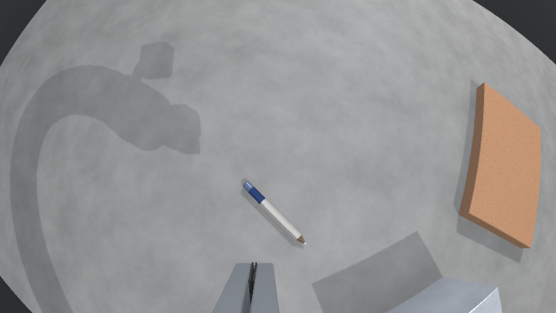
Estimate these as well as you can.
Is the spot at <356, 1> further back in the scene than the box at <503, 169>?
Yes.
Depth to the pencil at <274, 212>, please. Roughly is fine.
25 cm.
From the camera's point of view, is the spot at <486, 6> or the spot at <75, 107> farther away?
The spot at <486, 6>.
depth check: the spot at <251, 85> beyond the spot at <147, 263>?
Yes.
What is the distance between the camera and the spot at <154, 208>? Roughly is fine.
26 cm.
What's the distance from my viewpoint to the spot at <187, 129>? Roughly is fine.
28 cm.
Estimate the distance that separates the pencil at <274, 212> and the box at <503, 169>. Roughly is fine.
31 cm.
